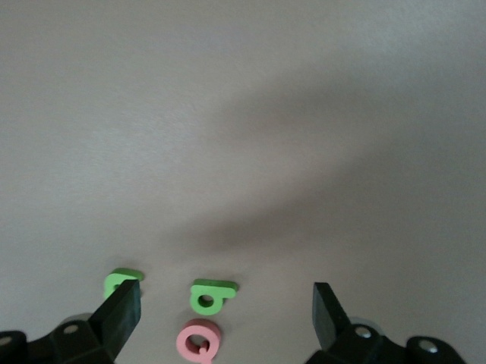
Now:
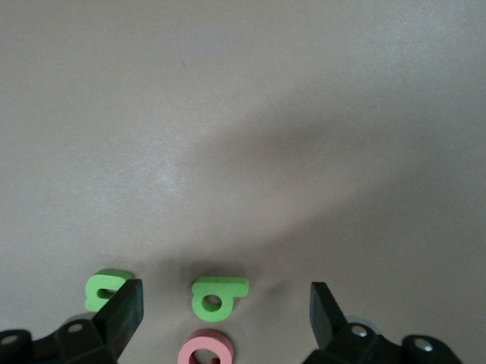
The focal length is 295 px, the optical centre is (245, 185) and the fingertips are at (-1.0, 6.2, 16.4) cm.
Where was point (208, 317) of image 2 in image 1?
[202, 311]
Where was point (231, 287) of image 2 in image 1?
[222, 290]
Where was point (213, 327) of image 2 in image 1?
[206, 317]
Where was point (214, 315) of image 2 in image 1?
[207, 310]
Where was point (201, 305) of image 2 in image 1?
[197, 302]
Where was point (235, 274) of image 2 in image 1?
[226, 279]
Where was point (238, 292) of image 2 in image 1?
[227, 294]
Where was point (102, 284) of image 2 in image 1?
[117, 281]
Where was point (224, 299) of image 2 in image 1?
[215, 298]
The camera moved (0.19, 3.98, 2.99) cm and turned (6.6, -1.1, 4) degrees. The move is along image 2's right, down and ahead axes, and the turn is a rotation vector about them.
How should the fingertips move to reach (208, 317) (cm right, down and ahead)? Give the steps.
Match in image 1: (202, 311)
Lens distortion: small
Corrected for the turn = (202, 311) rotated by (-6.6, 1.1, -4) degrees = (216, 356)
Shift in y = 356 - 317 = 39 px
Pixels from centre = 356 - 185 = 171 px
Depth = (focal length * move down - pixels from centre * move ahead) / shift = (295 * 3.98 - 171 * 2.99) / 39 = (1174.1 - 511.29) / 39 = 662.81 / 39 = 17.0 cm
Right of the camera = (x - centre x) * depth / focal length = (208 - 245) * 17.0 / 295 = -2.1 cm
Down from the camera = (y - centre y) * depth / focal length = (317 - 185) * 17.0 / 295 = 7.6 cm
From the fingertips = (right, down, depth) - fingertips = (-2.1, 7.6, 17.0) - (-1.0, 6.2, 16.4) = (-1.1, 1.4, 0.6) cm
Would closing now pinch that exact spot? maybe
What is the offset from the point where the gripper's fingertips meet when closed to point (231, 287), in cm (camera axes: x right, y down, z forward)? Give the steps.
Match in image 1: (222, 290)
Lens distortion: small
Corrected for the turn = (222, 290) rotated by (-6.6, 1.1, -4) degrees = (236, 331)
Shift in y = 331 - 287 = 44 px
Pixels from centre = 331 - 185 = 146 px
Depth = (focal length * move down - pixels from centre * move ahead) / shift = (295 * 3.98 - 146 * 2.99) / 44 = (1174.1 - 436.54) / 44 = 737.56 / 44 = 16.8 cm
Right of the camera = (x - centre x) * depth / focal length = (231 - 245) * 16.8 / 295 = -0.8 cm
Down from the camera = (y - centre y) * depth / focal length = (287 - 185) * 16.8 / 295 = 5.8 cm
From the fingertips = (right, down, depth) - fingertips = (-0.8, 5.8, 16.8) - (-1.0, 6.2, 16.4) = (0.2, -0.4, 0.4) cm
Would closing now pinch that exact spot? yes
